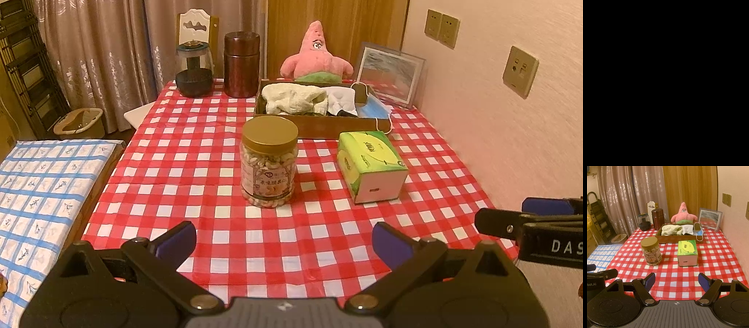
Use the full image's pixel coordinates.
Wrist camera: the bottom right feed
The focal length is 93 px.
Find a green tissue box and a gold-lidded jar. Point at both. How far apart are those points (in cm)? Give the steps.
Green tissue box: pixel (687, 253), depth ≈ 43.3 cm
Gold-lidded jar: pixel (651, 252), depth ≈ 45.7 cm
Offset across the image ≈ 18.1 cm
Depth offset = 45.7 − 43.3 = 2.4 cm
Total distance = √(offset across the image² + depth offset²) = √(18.1² + 2.4²) = 18.3 cm
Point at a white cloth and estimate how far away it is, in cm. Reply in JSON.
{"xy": [687, 229], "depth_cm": 67.8}
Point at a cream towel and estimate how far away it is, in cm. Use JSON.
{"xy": [670, 230], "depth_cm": 65.9}
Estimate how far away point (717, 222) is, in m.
0.696
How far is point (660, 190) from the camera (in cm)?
144.4
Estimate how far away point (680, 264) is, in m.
0.473
